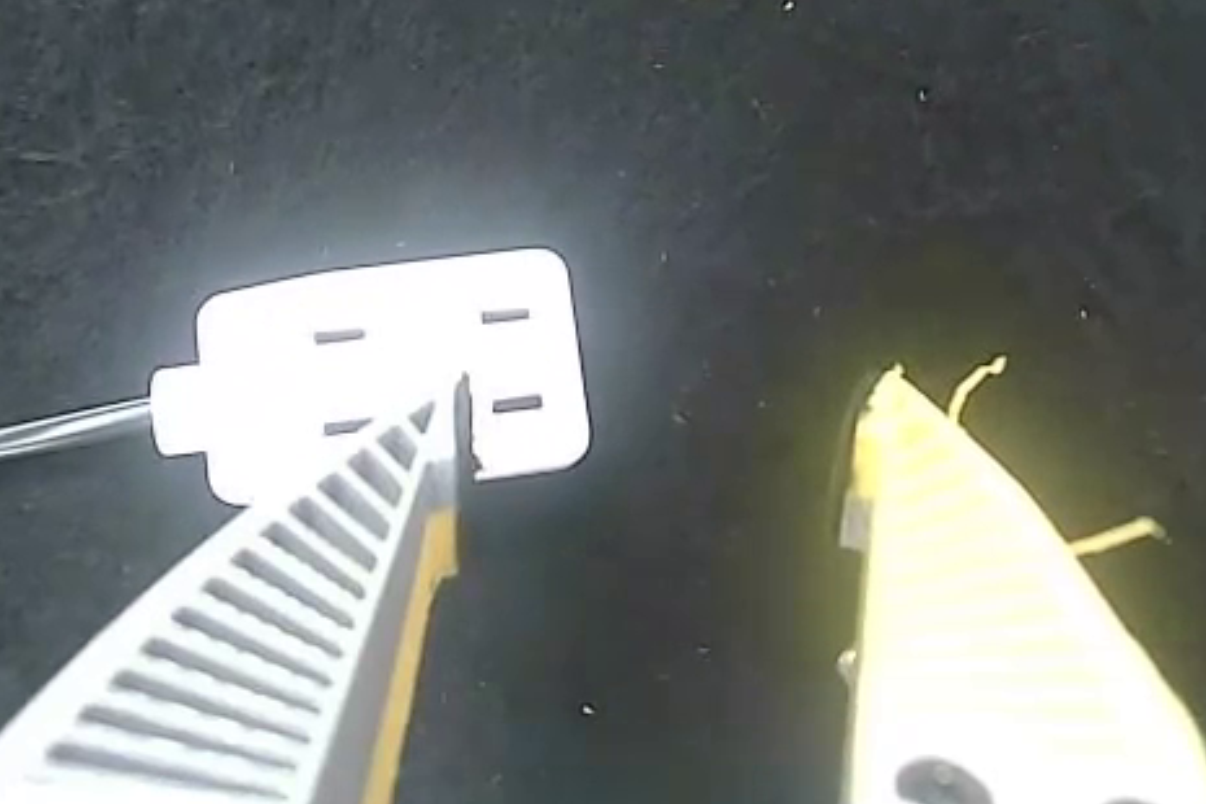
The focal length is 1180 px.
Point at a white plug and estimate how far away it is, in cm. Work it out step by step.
Location: (307, 356)
Edge pixels: (150, 403), (578, 356)
Size in the image = √((578 - 150)² + (403 - 356)²) = 431 px
True size ≈ 6.0 cm
Depth = focal length × true size / size in the image = 1180 × 6.0 / 431 = 16.4 cm
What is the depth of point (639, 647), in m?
0.175
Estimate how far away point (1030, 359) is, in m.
0.197
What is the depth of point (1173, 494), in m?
0.195
